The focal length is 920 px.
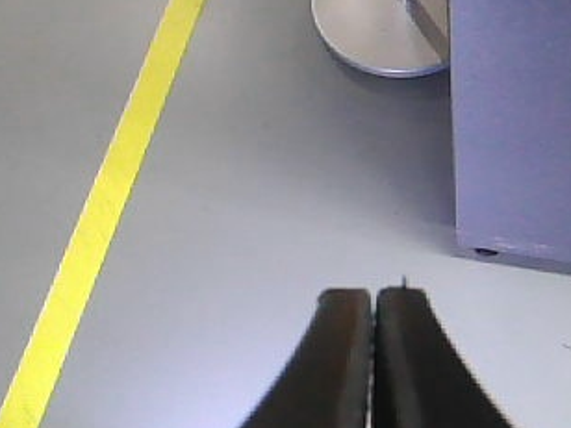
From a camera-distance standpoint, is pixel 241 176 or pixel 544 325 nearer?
pixel 544 325

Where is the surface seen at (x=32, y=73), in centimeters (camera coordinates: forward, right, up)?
(140.7, -37.6, 21.3)

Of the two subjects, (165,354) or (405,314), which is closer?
(405,314)

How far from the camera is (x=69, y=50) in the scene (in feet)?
4.641

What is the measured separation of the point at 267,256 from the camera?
1.194 m

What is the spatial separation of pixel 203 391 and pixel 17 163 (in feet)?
1.466

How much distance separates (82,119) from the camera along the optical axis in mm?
1353

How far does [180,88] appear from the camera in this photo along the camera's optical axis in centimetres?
135.0

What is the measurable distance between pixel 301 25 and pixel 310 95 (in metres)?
0.130

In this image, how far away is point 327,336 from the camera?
0.335 feet

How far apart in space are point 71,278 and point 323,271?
0.324 metres

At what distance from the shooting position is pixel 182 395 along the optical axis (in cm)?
112.7

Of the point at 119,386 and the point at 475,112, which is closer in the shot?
the point at 475,112

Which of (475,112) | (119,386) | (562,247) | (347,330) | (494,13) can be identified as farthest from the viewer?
(119,386)

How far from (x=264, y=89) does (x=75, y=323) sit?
1.334ft

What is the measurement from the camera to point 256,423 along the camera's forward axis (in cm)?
9.2

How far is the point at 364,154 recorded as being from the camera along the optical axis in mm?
1243

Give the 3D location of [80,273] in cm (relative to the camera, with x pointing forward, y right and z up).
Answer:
(122.7, -26.0, -7.4)

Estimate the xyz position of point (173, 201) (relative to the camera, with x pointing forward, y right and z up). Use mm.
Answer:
(1269, -151, 19)

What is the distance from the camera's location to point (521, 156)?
0.876 m

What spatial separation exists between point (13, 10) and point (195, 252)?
0.549m

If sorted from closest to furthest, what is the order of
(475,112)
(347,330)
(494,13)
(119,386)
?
(347,330) < (494,13) < (475,112) < (119,386)

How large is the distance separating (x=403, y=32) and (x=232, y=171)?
0.314 m
